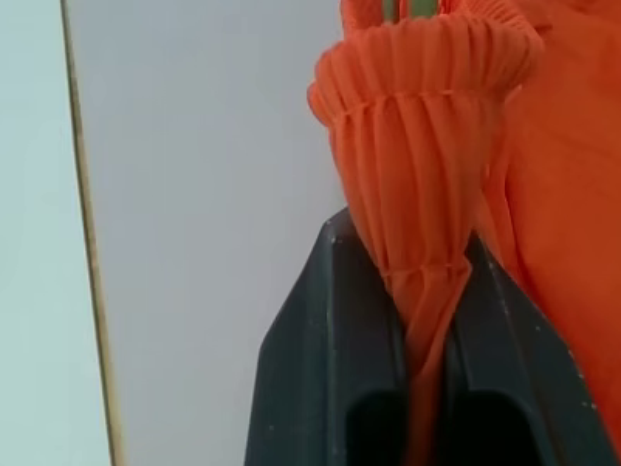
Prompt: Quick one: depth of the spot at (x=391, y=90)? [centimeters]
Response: 6.4 centimeters

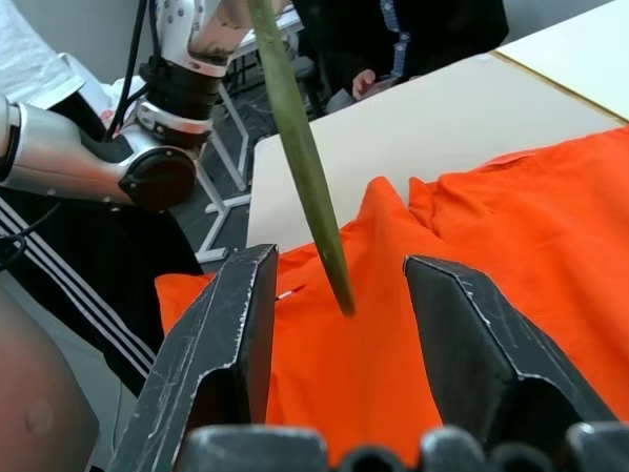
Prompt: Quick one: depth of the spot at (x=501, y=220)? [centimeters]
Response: 30.2 centimeters

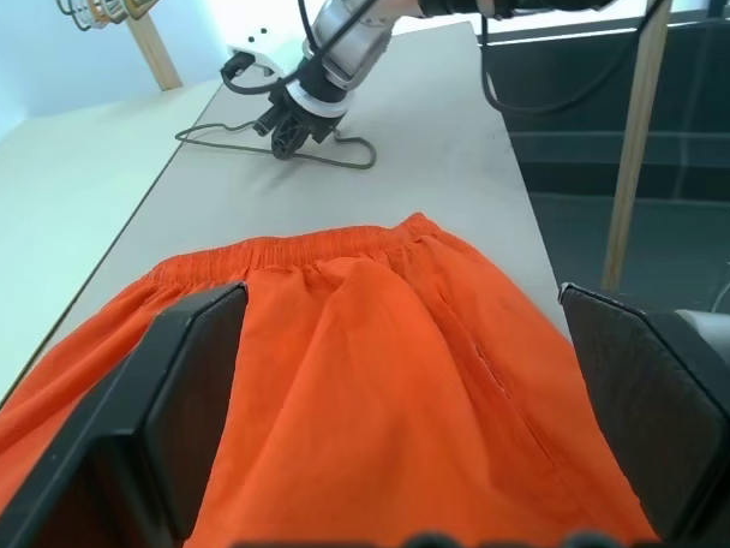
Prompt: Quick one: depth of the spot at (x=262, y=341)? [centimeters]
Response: 29.2 centimeters

